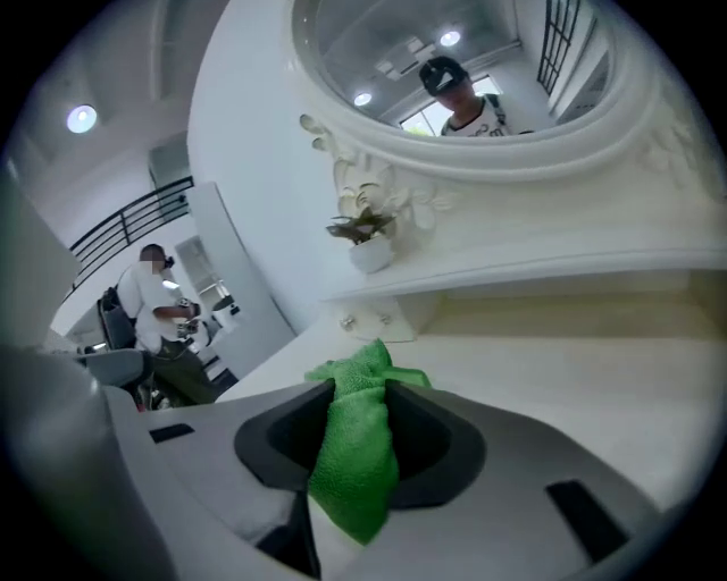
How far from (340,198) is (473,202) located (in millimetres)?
228

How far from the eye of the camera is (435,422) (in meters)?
0.06

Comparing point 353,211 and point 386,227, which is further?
point 353,211

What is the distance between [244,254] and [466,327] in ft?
4.76

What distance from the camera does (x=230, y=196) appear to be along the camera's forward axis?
32.79 inches

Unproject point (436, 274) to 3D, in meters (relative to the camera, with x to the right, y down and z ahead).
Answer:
(0.064, -0.018, 0.144)

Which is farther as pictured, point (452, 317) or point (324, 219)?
point (324, 219)

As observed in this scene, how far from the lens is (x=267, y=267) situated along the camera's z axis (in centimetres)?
96.1

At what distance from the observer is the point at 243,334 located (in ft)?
3.72

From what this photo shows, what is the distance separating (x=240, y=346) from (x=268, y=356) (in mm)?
238

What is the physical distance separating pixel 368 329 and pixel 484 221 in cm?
21.2

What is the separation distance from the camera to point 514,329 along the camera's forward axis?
150 mm

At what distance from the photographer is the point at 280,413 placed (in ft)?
0.20

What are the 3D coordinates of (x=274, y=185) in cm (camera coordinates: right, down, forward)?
(-29.8, -36.3, 47.6)

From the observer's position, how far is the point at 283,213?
534mm

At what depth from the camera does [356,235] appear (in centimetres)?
23.2
